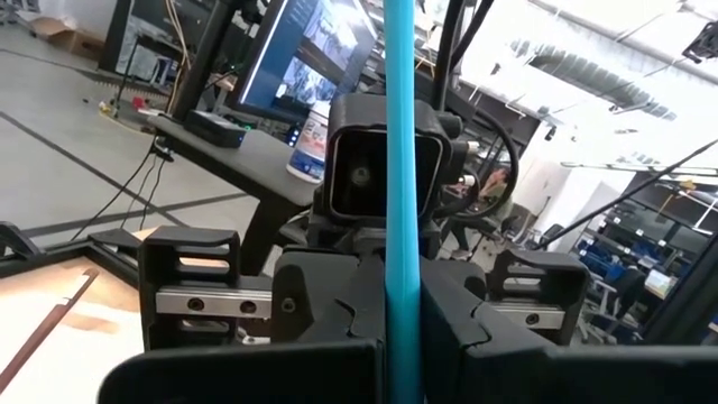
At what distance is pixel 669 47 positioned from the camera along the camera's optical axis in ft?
10.245

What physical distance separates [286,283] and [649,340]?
47.4 cm

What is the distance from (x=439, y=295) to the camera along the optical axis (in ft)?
0.253

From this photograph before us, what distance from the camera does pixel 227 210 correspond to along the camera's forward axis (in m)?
3.133

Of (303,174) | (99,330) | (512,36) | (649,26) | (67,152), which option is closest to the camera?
(99,330)

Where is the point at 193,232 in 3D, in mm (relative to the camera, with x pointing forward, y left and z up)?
(145, 68, -11)

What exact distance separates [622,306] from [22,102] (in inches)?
265.88

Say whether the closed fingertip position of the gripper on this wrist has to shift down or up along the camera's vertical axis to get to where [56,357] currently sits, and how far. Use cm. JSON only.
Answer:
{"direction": "down", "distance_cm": 12.9}

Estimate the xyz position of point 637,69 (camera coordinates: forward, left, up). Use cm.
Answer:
(333.5, -256.1, 126.7)

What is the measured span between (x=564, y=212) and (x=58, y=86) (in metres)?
6.126

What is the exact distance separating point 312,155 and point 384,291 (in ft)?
3.055

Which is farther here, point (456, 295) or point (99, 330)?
point (99, 330)

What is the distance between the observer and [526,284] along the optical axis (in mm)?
171

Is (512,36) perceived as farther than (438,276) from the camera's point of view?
Yes

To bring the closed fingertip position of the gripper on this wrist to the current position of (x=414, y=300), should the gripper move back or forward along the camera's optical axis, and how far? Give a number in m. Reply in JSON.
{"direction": "back", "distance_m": 0.026}

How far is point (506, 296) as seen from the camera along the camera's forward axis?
0.169 meters

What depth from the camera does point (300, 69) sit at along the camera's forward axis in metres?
0.946

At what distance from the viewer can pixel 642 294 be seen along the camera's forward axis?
446.7 cm

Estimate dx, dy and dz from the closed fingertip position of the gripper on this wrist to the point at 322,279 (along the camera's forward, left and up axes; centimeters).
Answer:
(2.0, 2.4, -0.8)

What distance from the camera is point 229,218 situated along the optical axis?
9.915 feet

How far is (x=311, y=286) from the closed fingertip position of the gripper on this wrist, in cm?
3.4

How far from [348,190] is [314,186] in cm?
84.7

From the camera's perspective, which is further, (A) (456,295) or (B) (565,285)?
(B) (565,285)

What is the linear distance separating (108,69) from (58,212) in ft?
10.716

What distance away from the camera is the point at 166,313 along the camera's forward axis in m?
0.148

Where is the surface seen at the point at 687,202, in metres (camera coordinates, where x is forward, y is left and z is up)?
(4.446, -4.025, 0.036)

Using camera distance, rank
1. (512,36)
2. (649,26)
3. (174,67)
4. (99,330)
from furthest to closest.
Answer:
(174,67)
(512,36)
(649,26)
(99,330)
